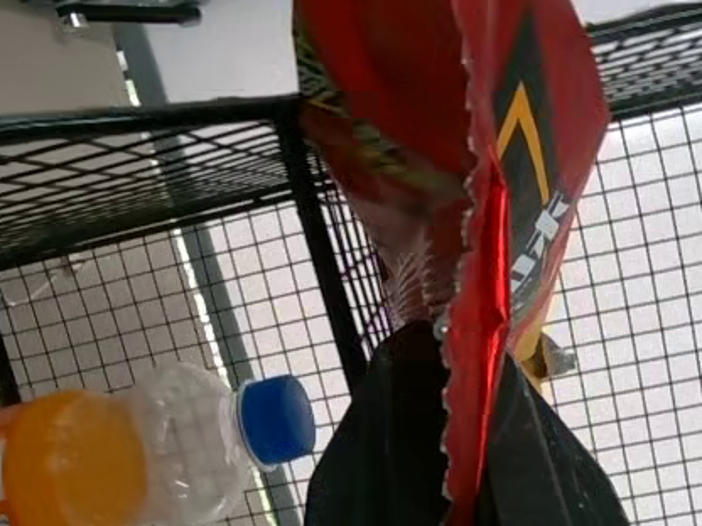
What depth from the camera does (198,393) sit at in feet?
0.752

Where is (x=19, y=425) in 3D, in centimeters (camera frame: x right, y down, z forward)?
(-11.0, 5.4, 22.2)

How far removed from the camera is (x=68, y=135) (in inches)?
4.66

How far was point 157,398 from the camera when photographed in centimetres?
22.8

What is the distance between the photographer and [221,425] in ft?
0.736

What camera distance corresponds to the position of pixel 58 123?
0.378 feet

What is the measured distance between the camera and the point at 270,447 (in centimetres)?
22.5

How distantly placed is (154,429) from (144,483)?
1.8 centimetres

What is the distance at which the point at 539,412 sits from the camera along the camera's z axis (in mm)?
73

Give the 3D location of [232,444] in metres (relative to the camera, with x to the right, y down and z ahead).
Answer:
(-0.040, 0.062, 0.224)

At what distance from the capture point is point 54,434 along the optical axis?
0.218m

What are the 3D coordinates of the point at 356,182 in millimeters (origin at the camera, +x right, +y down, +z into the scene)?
(1, -12, 104)

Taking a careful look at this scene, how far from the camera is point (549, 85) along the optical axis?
0.094 m

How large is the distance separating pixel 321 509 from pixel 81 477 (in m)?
0.173
